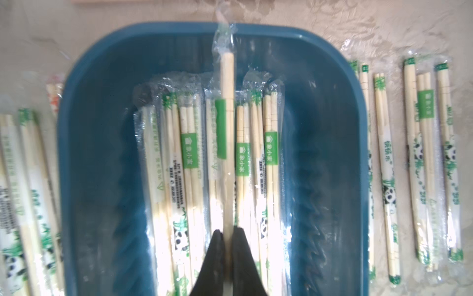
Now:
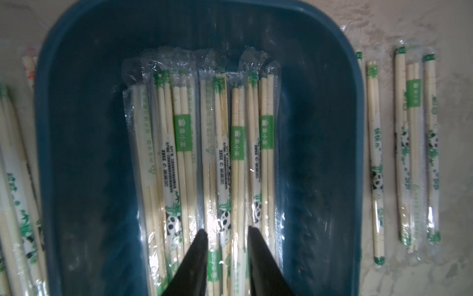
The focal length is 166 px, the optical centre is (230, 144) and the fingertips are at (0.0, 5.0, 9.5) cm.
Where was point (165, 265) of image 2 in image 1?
[173, 279]
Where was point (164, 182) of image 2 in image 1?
[172, 199]
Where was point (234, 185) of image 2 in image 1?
[239, 200]
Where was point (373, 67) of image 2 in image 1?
[380, 79]
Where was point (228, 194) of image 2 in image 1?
[234, 209]
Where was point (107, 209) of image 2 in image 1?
[119, 225]
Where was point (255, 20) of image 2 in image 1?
[256, 46]
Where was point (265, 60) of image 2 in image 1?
[268, 79]
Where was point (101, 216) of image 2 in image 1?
[113, 231]
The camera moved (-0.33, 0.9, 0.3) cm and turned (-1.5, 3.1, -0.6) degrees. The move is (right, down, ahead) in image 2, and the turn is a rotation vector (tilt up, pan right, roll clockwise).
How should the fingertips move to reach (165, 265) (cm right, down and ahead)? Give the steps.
Same point in image 1: (173, 279)
Lens distortion: small
With the camera's turn undone = (173, 279) rotated by (1.5, -3.1, 0.6) degrees = (163, 274)
Shift in y = 274 - 265 = 9 px, too small to triangulate
Depth ~ 12.4 cm
Right of the camera ~ -4.8 cm
Down from the camera ~ 8.5 cm
Offset = (right, down, depth) - fingertips = (-4.8, 8.5, 12.4) - (0.0, 5.0, 9.5) = (-4.8, 3.5, 2.9) cm
Would the fingertips close on that exact spot? no
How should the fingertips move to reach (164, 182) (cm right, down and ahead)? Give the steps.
Same point in image 1: (172, 199)
Lens distortion: small, but non-square pixels can throw off triangulation
Depth ~ 12.1 cm
Right of the camera ~ -4.8 cm
Down from the camera ~ 2.6 cm
Offset = (right, down, depth) - fingertips = (-4.8, 2.6, 12.1) - (0.0, 5.0, 9.5) = (-4.8, -2.4, 2.6) cm
Would the fingertips close on that exact spot? no
